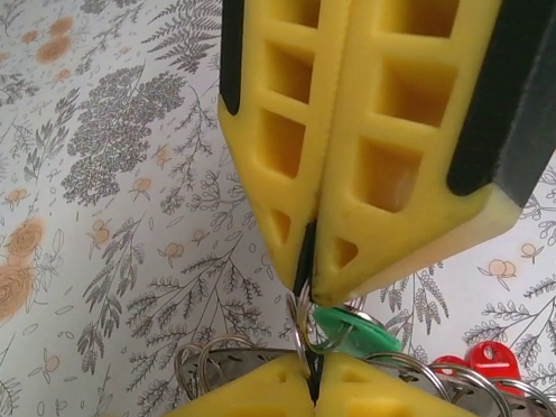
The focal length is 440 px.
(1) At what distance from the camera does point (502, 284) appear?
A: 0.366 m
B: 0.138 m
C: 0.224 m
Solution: C
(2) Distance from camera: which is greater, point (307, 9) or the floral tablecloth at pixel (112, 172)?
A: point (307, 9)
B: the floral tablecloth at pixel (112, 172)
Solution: B
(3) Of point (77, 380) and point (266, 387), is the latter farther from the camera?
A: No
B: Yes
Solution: A
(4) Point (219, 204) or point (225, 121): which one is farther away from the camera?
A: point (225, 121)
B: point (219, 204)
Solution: B
